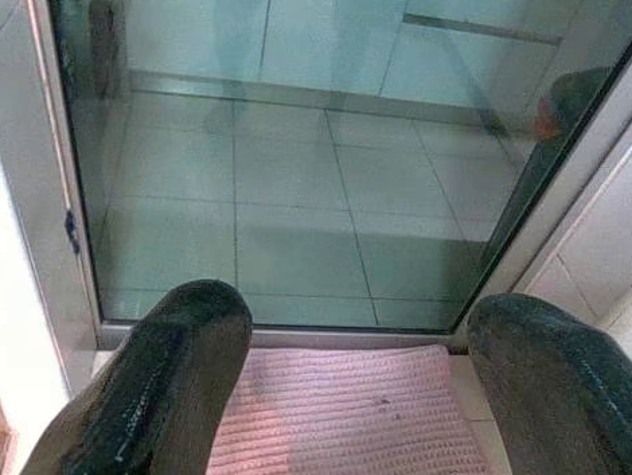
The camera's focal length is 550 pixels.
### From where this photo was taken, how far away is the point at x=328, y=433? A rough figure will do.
793 mm.

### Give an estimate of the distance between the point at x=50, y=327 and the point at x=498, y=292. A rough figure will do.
728 mm.

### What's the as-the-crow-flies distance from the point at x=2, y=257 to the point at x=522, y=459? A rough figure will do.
515 mm.

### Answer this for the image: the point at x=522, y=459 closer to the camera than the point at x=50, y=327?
Yes.

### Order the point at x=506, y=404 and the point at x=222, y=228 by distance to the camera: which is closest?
The point at x=506, y=404.

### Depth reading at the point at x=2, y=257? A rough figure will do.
491 mm.

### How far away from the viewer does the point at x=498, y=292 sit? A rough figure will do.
980 mm.

